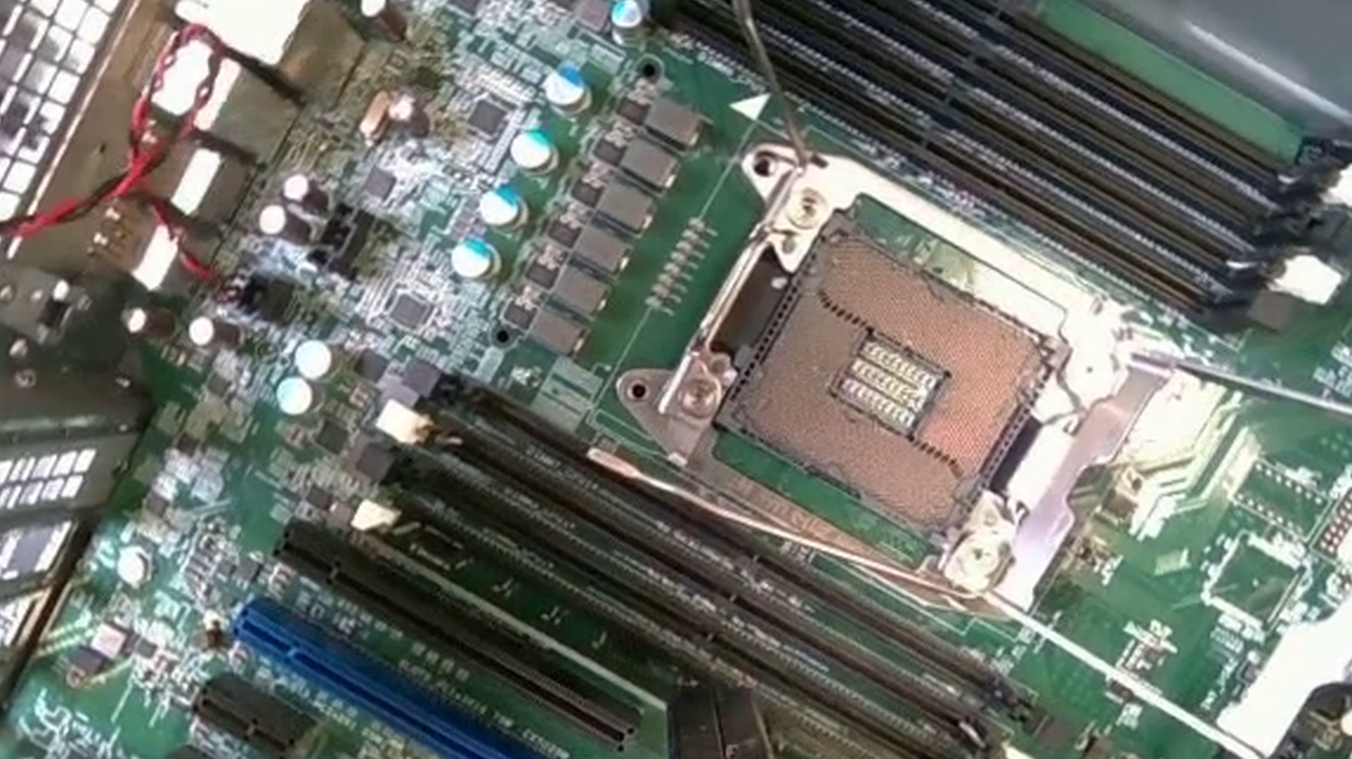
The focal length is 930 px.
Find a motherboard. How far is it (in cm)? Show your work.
Position in the image: (573, 407)
Edges: (152, 419), (1350, 419)
Span in pixels = 1350 − 152 = 1198 px
Real span ≈ 26.8 cm
Depth = focal length × real span / span in pixels = 930 × 26.8 / 1198 = 20.8 cm
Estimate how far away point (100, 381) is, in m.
0.209
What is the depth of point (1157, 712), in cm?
20.6
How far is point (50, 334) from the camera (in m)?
0.188
